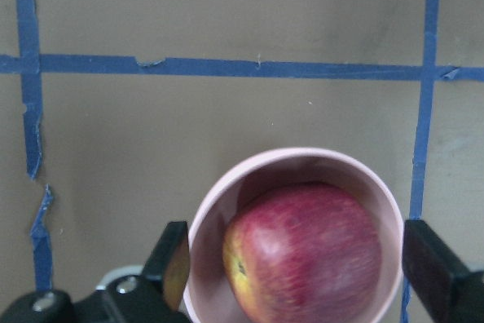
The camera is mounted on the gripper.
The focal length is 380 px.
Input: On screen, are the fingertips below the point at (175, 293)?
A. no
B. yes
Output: A
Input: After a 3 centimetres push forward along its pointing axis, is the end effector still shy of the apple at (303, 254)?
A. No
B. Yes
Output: A
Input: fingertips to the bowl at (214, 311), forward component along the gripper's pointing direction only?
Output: 2.8 centimetres
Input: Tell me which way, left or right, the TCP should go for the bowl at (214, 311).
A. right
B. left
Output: B
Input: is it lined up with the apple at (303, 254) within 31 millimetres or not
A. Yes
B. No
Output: A
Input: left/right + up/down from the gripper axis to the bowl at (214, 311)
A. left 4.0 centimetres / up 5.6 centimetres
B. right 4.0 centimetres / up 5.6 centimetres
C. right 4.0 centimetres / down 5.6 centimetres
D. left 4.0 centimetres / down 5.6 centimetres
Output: D
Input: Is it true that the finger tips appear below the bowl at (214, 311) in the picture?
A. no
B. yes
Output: A
